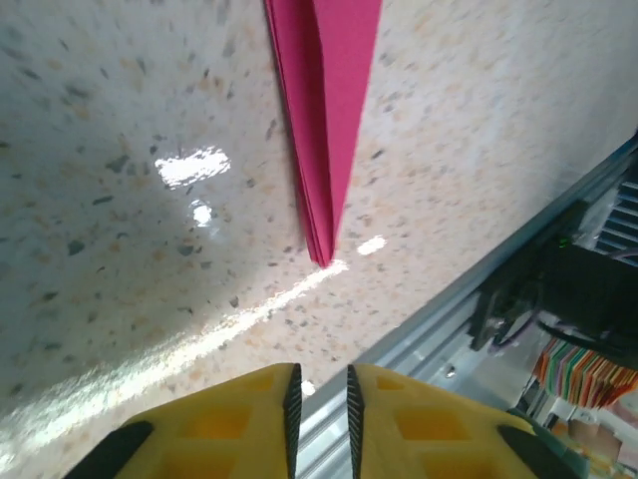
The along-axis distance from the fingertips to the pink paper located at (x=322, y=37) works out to 3.5 cm.
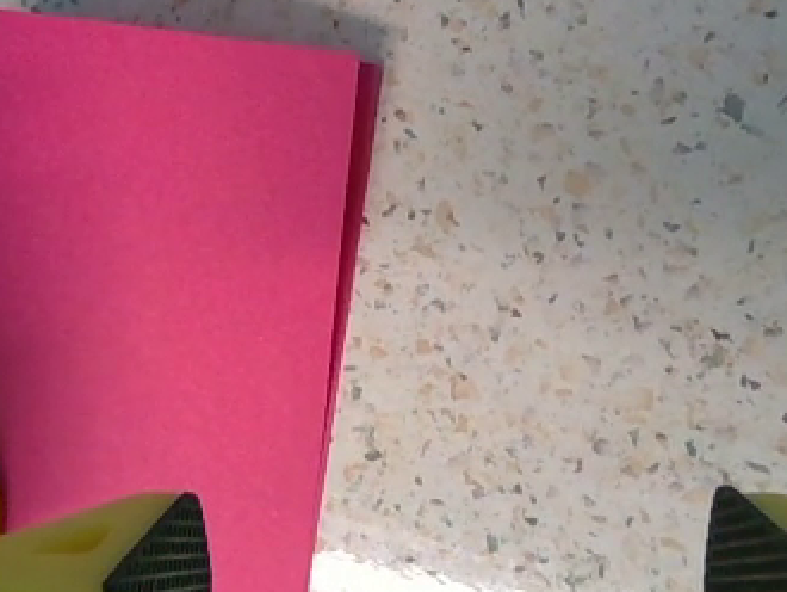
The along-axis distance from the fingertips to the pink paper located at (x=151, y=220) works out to 8.4 cm.
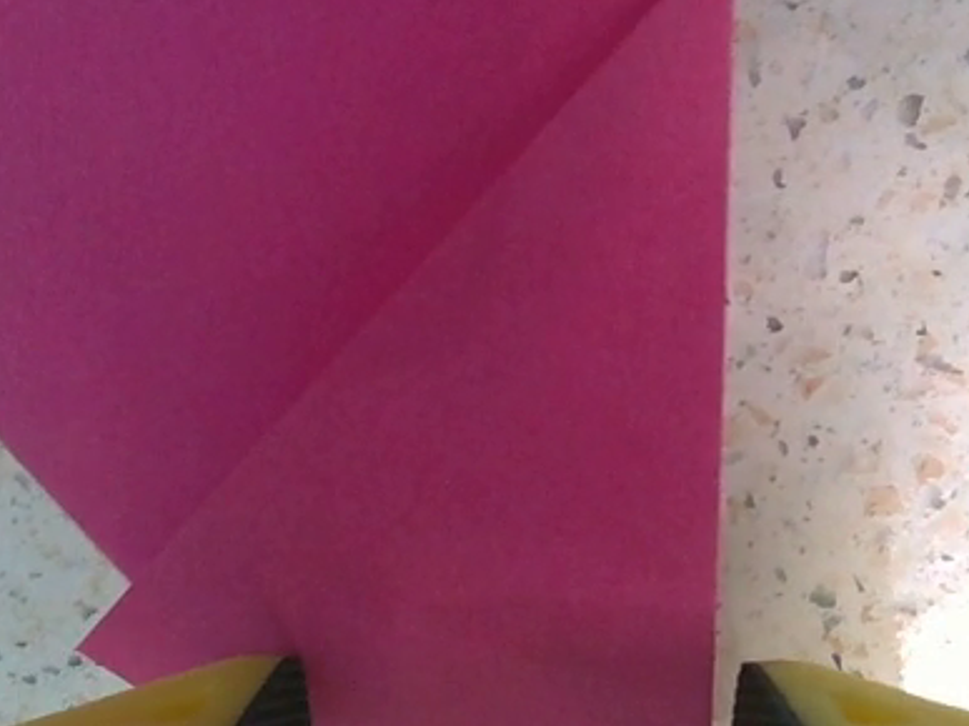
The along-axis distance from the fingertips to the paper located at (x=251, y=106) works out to 4.5 cm.
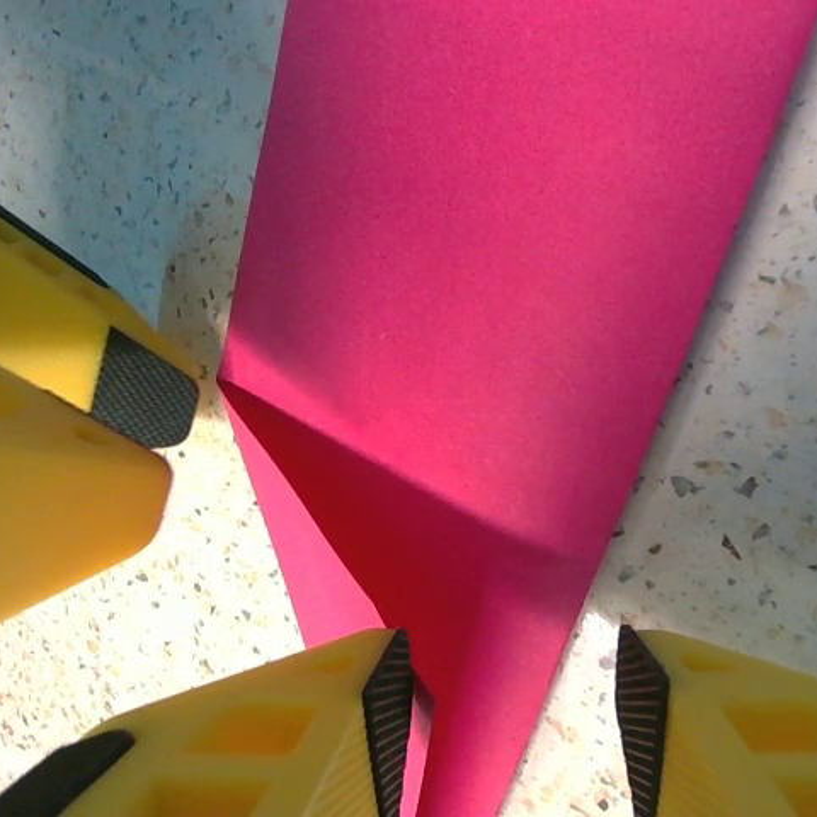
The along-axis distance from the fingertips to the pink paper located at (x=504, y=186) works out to 5.2 cm.
